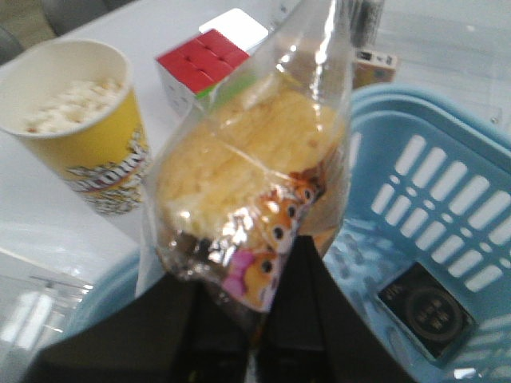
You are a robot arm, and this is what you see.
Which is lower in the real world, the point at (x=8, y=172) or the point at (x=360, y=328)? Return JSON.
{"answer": "point at (x=8, y=172)"}

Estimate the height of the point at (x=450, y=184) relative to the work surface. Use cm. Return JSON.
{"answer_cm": 12.2}

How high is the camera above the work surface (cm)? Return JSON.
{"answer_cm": 41.0}

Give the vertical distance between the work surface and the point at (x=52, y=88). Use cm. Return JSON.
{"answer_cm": 15.4}

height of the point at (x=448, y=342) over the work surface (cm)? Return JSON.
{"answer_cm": 3.1}

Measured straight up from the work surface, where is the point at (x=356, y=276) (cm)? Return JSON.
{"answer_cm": 0.0}

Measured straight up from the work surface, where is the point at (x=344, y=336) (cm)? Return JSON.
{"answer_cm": 33.2}

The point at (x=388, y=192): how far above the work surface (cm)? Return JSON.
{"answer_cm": 6.4}

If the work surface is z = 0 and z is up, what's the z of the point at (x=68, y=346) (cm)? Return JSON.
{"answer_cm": 34.0}

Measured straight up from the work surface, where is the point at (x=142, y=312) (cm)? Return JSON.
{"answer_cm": 33.3}

